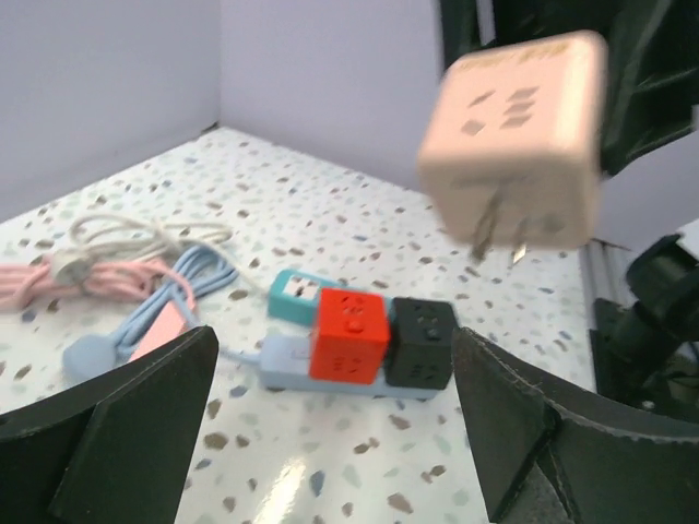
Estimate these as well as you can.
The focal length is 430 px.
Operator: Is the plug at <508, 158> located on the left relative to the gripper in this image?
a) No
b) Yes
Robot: a
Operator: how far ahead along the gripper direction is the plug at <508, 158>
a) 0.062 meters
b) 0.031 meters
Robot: b
